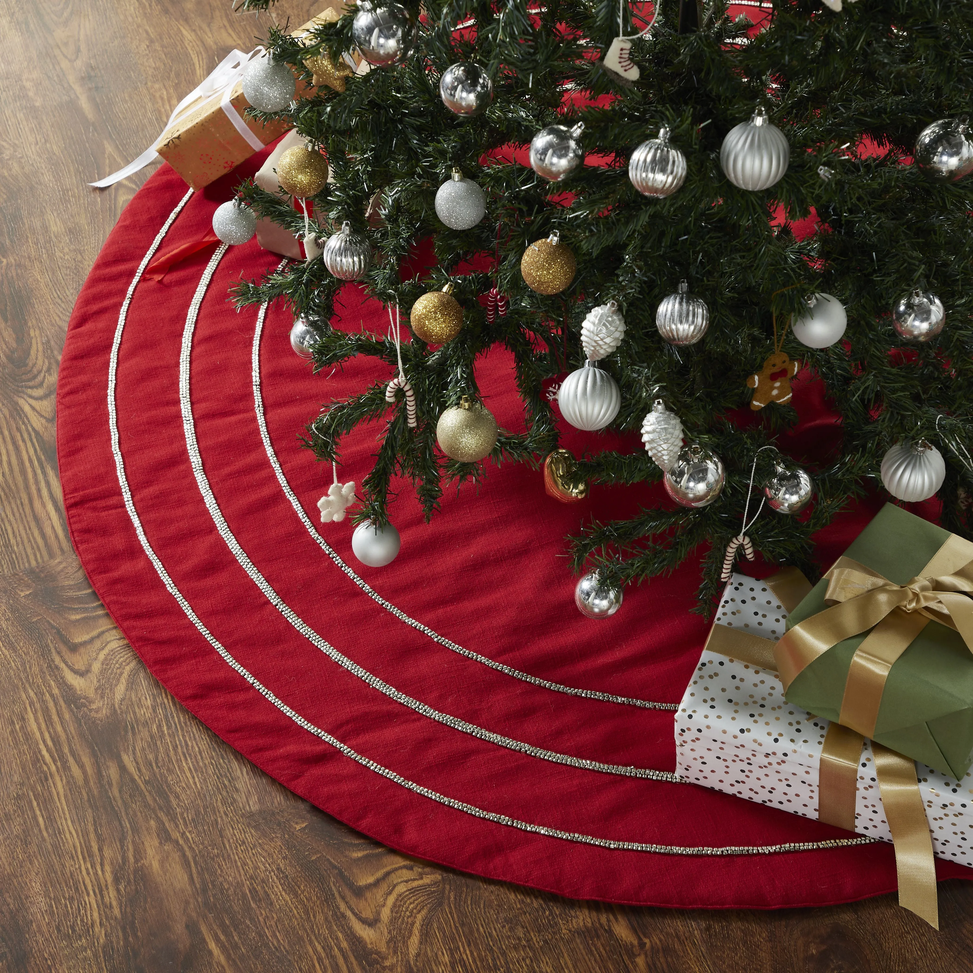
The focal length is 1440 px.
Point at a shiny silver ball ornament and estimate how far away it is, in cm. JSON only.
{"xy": [755, 153], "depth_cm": 111.4}
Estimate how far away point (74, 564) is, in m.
1.691
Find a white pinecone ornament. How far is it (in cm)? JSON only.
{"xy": [662, 435], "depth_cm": 126.5}
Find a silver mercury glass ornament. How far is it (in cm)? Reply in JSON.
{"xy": [657, 166], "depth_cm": 111.4}
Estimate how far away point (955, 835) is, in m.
1.373
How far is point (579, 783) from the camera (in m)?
1.506
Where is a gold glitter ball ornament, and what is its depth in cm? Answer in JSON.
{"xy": [466, 431], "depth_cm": 137.1}
